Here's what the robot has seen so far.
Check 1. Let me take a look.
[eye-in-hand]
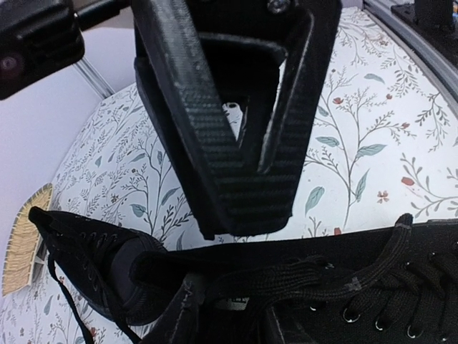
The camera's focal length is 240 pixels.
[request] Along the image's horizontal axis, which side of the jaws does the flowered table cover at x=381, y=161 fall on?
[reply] right
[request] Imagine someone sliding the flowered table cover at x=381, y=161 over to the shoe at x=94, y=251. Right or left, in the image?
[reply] left
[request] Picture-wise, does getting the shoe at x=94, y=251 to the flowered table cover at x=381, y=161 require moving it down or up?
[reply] up
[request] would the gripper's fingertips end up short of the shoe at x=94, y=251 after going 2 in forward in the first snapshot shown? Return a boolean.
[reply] true
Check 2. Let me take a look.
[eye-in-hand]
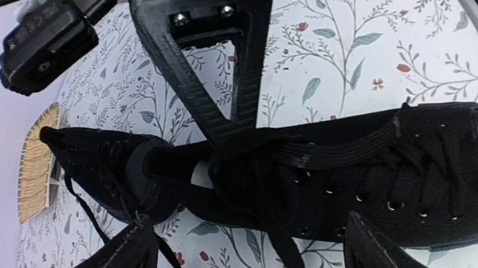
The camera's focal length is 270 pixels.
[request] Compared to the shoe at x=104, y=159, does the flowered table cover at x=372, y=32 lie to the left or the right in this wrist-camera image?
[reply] right
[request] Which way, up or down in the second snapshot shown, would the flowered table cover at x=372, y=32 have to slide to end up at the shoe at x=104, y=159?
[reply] down
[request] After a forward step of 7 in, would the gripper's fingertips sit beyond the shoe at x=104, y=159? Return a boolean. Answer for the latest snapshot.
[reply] true
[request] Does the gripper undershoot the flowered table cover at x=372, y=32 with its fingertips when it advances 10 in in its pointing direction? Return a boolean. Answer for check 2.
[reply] false
